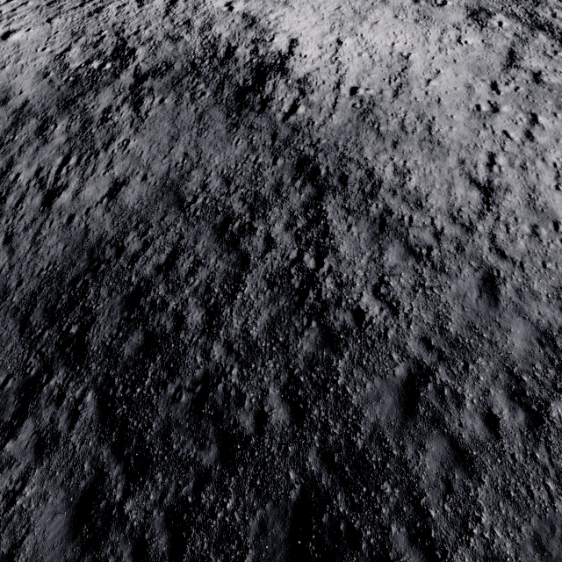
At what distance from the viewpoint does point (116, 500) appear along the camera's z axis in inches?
295

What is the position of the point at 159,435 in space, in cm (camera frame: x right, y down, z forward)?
(-347, 440, 802)

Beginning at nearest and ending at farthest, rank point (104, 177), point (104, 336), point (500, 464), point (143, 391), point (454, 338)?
point (500, 464) → point (454, 338) → point (143, 391) → point (104, 336) → point (104, 177)

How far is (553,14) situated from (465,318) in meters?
24.3

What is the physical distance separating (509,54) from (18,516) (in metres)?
28.8

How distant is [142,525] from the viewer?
283 inches

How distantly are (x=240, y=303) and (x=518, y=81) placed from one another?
58.7 ft

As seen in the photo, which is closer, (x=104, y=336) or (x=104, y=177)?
(x=104, y=336)

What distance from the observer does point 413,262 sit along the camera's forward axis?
30.6ft

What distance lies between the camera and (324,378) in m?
8.00

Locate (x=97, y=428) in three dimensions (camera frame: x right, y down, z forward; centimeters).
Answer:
(-545, 440, 836)

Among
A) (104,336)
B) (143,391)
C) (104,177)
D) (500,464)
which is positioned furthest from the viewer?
(104,177)

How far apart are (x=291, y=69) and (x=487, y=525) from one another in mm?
19764

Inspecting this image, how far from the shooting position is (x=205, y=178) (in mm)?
12031

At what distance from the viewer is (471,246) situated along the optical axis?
9.37 meters

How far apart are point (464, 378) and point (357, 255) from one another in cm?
467

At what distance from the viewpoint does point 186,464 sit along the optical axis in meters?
7.61

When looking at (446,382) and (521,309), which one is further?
(521,309)

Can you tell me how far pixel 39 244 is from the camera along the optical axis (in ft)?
37.8

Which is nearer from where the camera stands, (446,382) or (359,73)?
(446,382)

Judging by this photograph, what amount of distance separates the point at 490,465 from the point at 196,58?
22443 mm

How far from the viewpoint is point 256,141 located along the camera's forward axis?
12.8m

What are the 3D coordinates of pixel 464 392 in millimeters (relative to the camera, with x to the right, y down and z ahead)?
(4821, 2925, 7398)
